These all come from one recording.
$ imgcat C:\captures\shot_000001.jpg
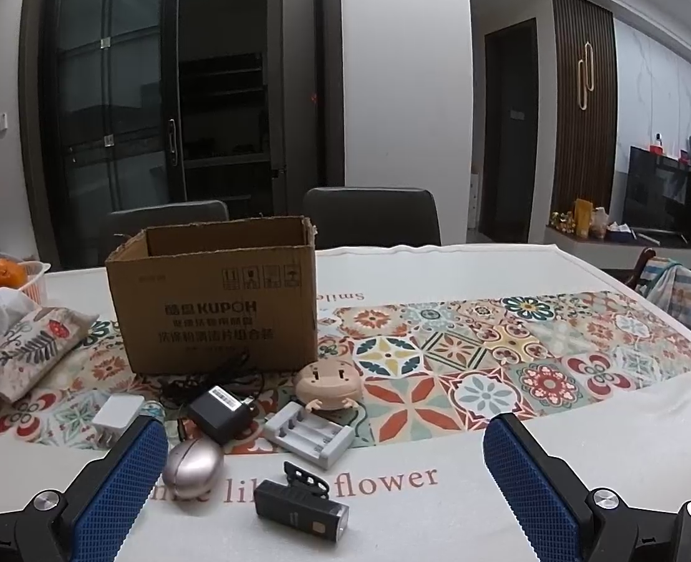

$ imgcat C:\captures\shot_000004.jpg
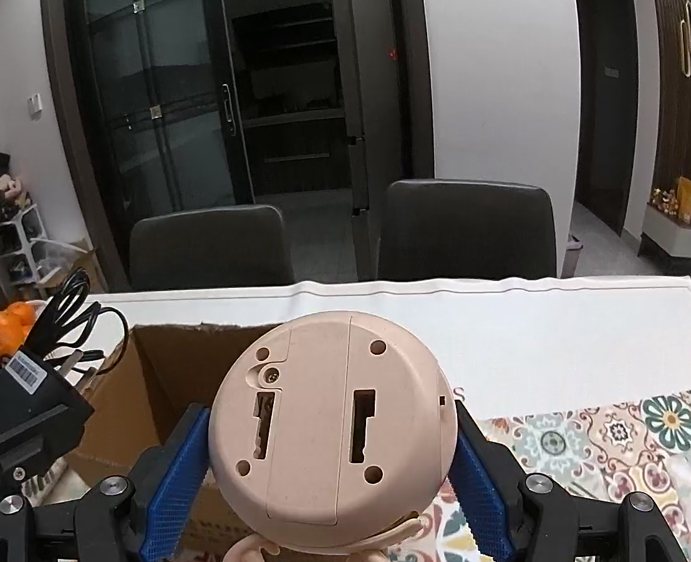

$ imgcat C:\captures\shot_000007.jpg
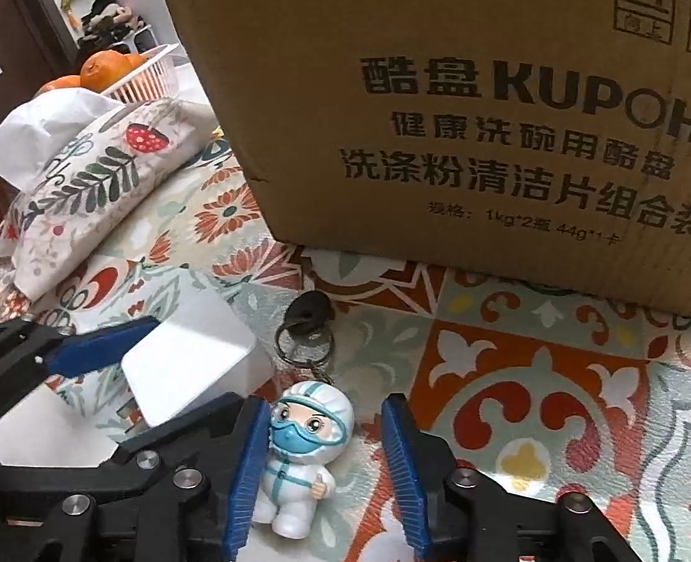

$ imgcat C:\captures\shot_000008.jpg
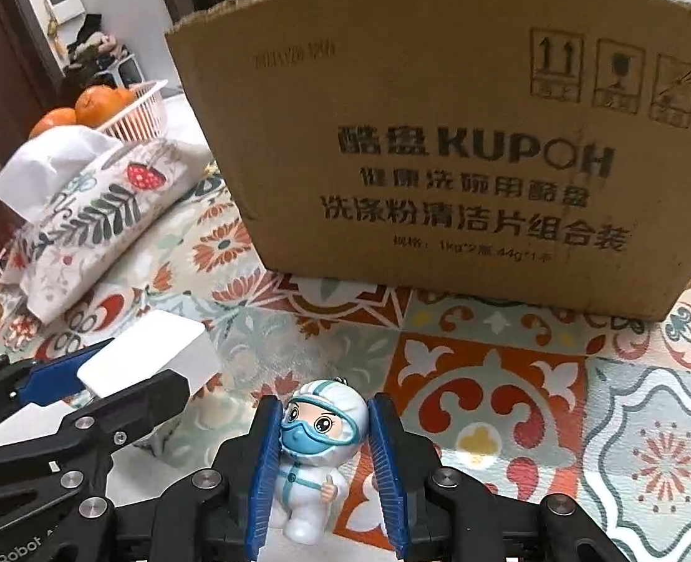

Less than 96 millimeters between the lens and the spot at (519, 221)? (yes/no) no
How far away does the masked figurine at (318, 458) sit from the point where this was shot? roughly 107 millimeters
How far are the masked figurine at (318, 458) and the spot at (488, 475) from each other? roughly 71 millimeters
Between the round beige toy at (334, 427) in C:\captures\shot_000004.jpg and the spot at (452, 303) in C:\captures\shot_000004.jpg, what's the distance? roughly 514 millimeters
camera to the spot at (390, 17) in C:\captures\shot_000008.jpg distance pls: roughly 98 millimeters
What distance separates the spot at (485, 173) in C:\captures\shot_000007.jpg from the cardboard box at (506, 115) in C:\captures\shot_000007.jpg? roughly 23 millimeters
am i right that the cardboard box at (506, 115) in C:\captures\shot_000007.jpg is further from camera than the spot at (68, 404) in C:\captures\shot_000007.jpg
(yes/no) no
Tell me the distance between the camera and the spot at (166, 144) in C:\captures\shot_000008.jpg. roughly 302 millimeters
